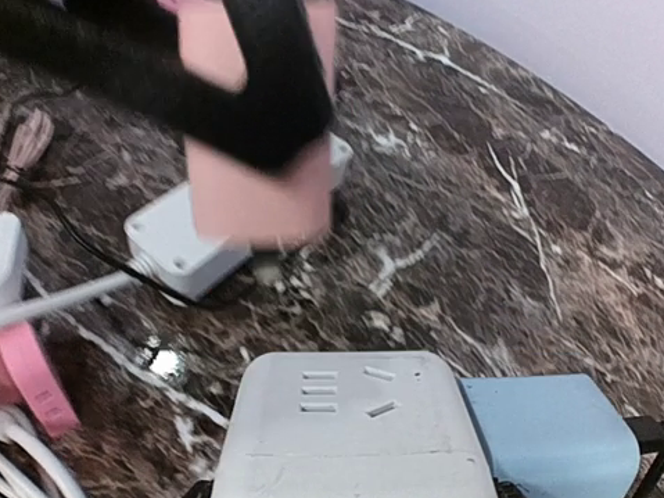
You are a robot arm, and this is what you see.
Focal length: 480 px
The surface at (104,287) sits 21.4 cm from the camera.
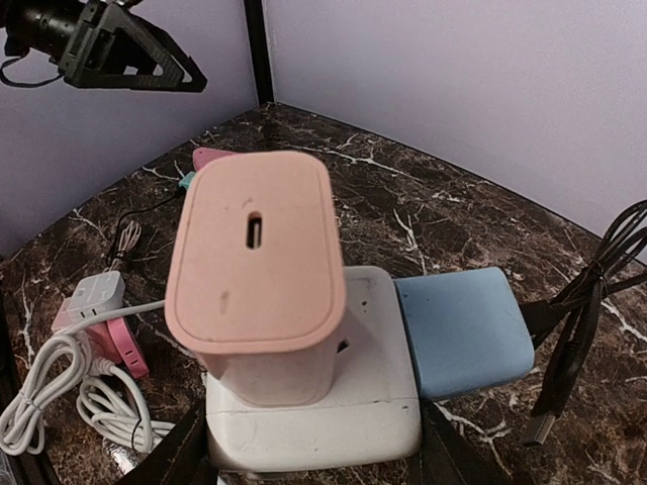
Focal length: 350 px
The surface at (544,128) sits 42.7 cm from the camera.
